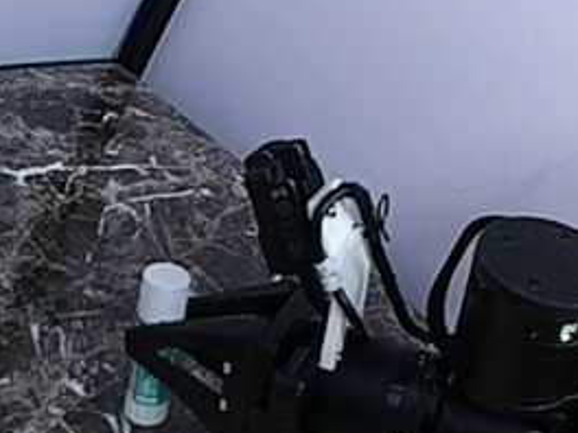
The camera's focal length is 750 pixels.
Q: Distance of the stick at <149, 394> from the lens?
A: Approx. 38 cm
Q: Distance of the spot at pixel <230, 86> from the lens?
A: Approx. 87 cm
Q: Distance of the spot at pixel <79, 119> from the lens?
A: Approx. 67 cm
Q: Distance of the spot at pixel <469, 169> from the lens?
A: Approx. 76 cm
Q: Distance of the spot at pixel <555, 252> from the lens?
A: Approx. 29 cm
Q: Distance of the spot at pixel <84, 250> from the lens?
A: Approx. 51 cm
